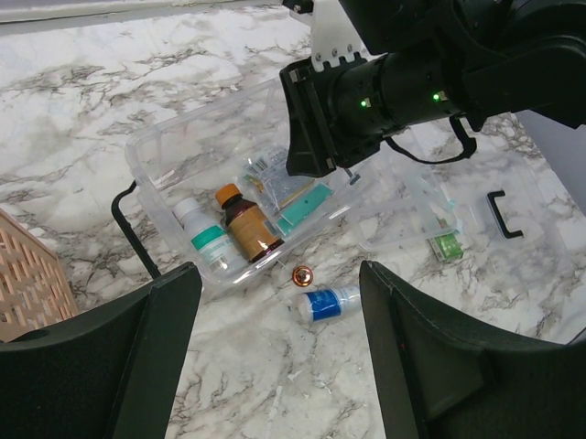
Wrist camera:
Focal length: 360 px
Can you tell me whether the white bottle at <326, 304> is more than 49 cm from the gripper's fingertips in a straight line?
nope
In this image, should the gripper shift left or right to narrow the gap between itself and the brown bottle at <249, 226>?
left
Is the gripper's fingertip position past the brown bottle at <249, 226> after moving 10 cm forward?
nope
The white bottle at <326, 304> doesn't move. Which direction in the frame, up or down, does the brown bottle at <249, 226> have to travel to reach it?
down
